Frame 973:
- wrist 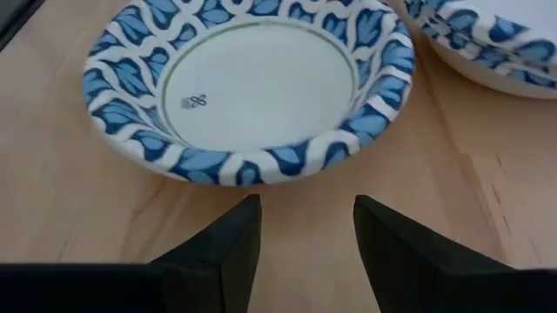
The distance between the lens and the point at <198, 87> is 19 cm.
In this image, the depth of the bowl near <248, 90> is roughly 19 cm.
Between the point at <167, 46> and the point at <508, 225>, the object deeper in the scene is the point at <167, 46>.
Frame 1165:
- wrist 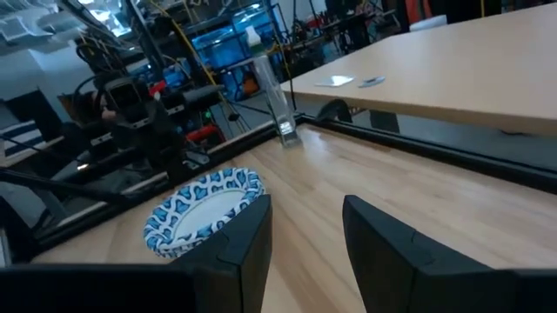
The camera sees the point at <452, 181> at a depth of 36 cm.
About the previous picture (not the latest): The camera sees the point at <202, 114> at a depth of 18 cm.
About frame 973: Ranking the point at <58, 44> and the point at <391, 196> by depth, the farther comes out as the point at <58, 44>.
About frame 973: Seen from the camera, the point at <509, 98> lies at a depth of 19 cm.
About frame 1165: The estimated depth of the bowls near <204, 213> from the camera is 46 cm.
